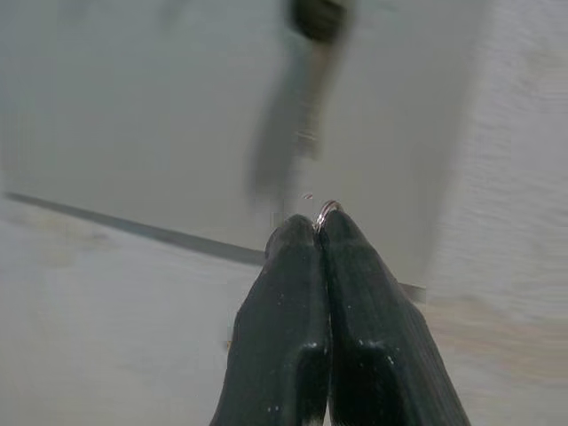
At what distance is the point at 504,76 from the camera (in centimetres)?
11.4

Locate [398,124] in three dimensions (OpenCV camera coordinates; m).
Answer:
(0.040, -0.030, 0.125)

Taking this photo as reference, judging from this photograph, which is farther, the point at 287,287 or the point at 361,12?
the point at 361,12

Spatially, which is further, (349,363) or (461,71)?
(461,71)

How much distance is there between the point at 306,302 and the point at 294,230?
0.026m

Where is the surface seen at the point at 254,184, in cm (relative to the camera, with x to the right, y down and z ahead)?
(-1.3, -1.0, 15.0)

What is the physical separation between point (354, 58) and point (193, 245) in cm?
10.9

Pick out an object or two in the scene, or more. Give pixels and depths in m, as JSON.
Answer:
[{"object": "key", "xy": [312, 53], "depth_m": 0.126}]

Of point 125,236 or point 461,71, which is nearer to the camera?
point 461,71

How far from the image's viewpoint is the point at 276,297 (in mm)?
63

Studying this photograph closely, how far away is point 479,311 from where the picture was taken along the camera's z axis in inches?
5.60

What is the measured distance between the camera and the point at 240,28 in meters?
0.132

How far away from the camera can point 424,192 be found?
13.2cm

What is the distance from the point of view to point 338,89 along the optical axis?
0.415 ft

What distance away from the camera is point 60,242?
0.674 feet

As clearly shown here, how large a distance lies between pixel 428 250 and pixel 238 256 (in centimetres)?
8.2

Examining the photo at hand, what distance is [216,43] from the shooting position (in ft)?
0.451
